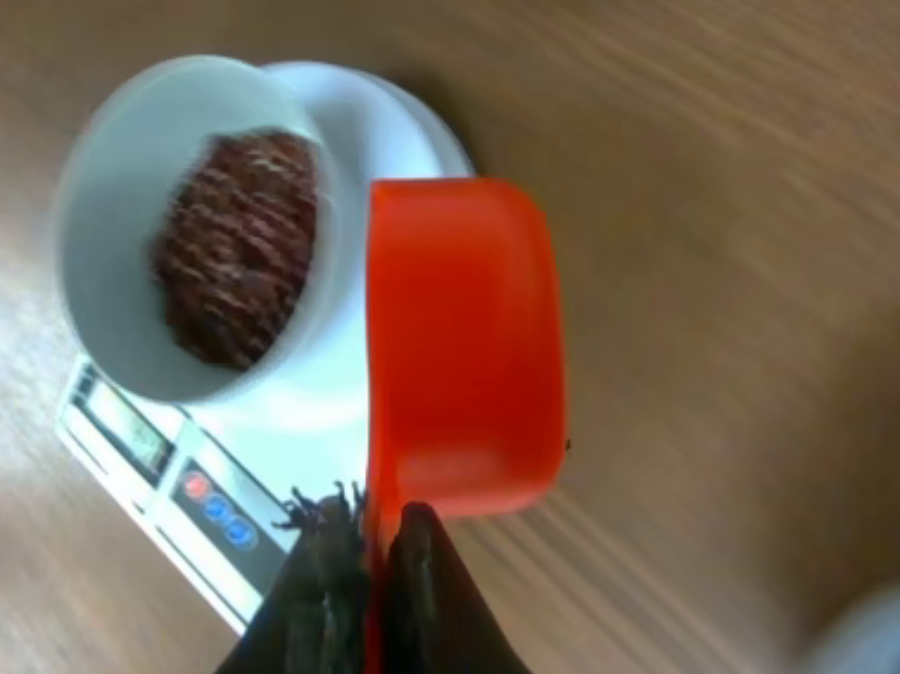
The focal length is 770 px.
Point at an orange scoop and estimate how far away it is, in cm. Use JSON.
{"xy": [466, 333], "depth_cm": 10.8}
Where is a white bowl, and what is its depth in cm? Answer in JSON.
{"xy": [200, 96], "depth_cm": 28.8}
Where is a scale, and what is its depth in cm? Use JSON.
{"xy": [195, 471], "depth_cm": 33.1}
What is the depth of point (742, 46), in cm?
27.1
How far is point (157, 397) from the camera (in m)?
0.261
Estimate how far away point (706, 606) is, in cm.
25.6
